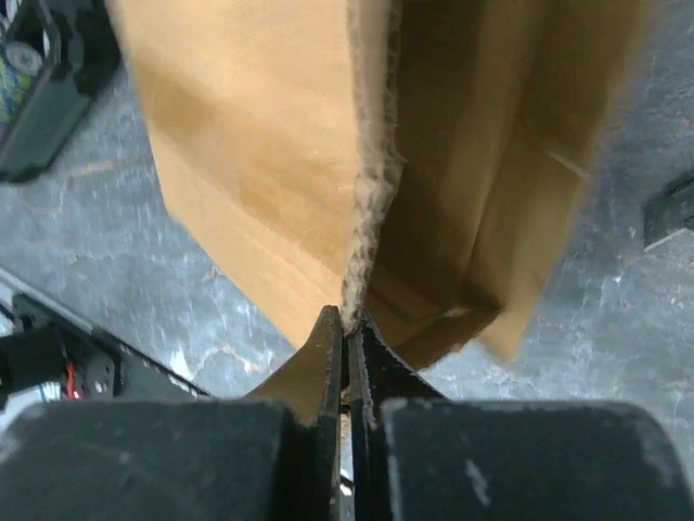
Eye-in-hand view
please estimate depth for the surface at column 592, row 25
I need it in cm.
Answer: About 21.1 cm.
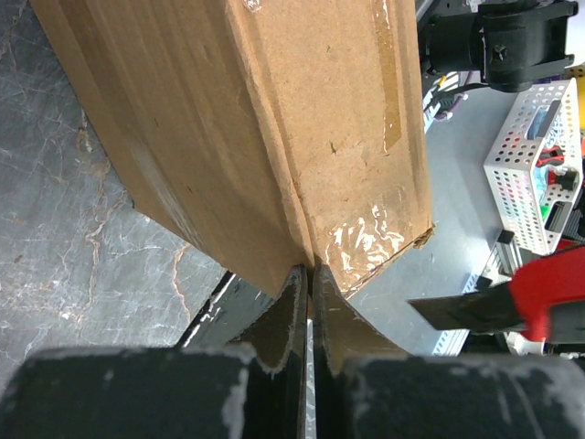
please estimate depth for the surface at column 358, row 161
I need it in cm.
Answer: About 13.7 cm.
